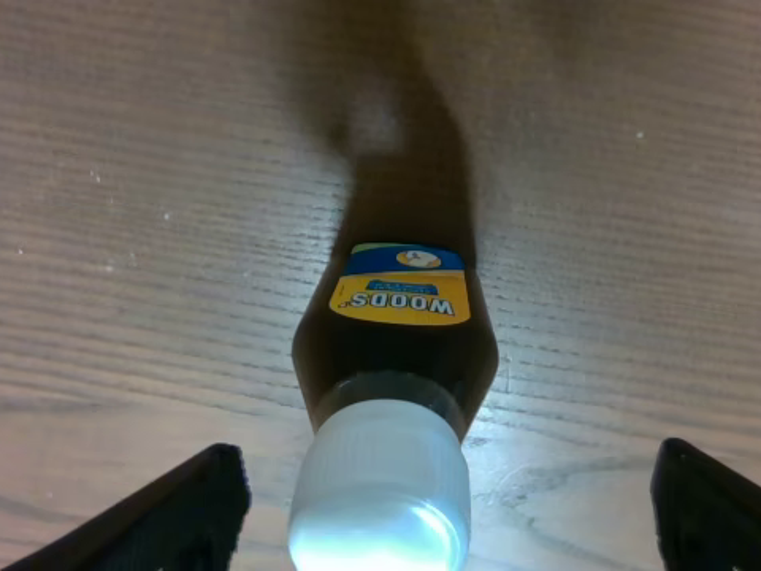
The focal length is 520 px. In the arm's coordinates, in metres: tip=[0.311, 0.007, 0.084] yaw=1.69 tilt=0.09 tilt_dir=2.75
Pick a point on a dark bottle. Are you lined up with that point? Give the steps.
Dark bottle: at (395, 341)
Where the gripper would land: (431, 468)
Error right in the picture ≈ -0.006 m
Error up in the picture ≈ 0.014 m
Picture right, in the arm's axes = (cos(yaw), sin(yaw)) = (cos(1.69), sin(1.69)) = (-0.119, 0.993)
Picture up, in the arm's axes = (-sin(yaw), cos(yaw)) = (-0.993, -0.119)
Move = error right · picture right + error up · picture up = -0.006 · (-0.119, 0.993) + 0.014 · (-0.993, -0.119) = (-0.013, -0.008) m
Target = tip + move = (0.311, 0.007) + (-0.013, -0.008) = (0.298, -0.001) m
Distance to move = √((-0.013)² + (-0.008)²) = 0.015 m
Lined up (within 0.02 m)? 0.015 < 0.02, so yes
